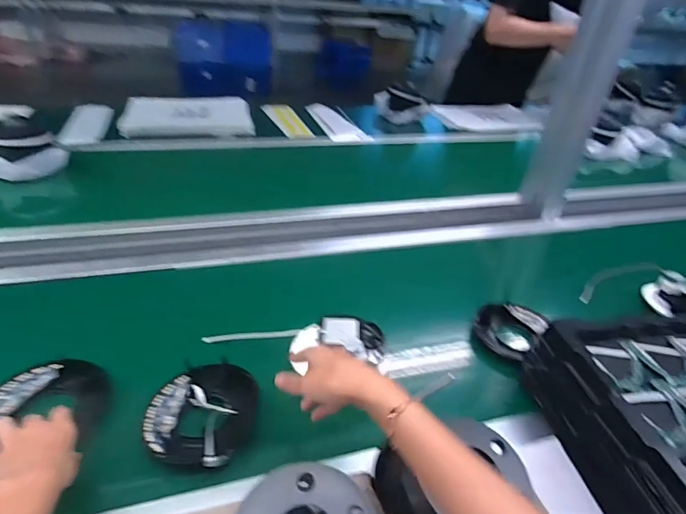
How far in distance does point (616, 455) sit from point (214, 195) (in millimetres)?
1382

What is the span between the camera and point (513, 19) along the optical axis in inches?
56.23

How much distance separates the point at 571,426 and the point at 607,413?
5.8cm

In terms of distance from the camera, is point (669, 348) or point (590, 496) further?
point (669, 348)

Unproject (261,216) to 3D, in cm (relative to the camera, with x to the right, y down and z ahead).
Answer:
(-19.7, -9.7, 105.9)

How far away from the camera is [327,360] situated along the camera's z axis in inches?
15.75

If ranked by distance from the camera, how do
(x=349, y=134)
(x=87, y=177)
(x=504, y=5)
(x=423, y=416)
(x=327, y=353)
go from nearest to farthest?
(x=423, y=416) → (x=327, y=353) → (x=87, y=177) → (x=349, y=134) → (x=504, y=5)

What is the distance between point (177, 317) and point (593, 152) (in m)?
1.295

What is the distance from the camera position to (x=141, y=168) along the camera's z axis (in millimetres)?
1296

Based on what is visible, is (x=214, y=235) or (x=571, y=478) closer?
(x=571, y=478)

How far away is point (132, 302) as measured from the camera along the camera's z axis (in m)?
0.807

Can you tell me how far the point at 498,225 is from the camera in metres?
1.028

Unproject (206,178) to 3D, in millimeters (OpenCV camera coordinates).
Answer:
(-461, -265, 1478)

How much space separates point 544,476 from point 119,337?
2.343 feet

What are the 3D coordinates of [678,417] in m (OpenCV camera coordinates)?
(0.359, 0.172, 0.469)

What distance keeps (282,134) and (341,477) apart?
1148 millimetres

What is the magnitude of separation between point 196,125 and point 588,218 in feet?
3.685

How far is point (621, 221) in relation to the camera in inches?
41.35

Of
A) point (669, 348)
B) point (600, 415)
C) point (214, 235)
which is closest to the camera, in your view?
point (600, 415)

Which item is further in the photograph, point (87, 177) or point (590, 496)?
point (87, 177)

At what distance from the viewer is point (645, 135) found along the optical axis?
1.370 metres

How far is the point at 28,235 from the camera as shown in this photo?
35.81 inches

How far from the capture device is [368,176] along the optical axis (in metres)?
1.777
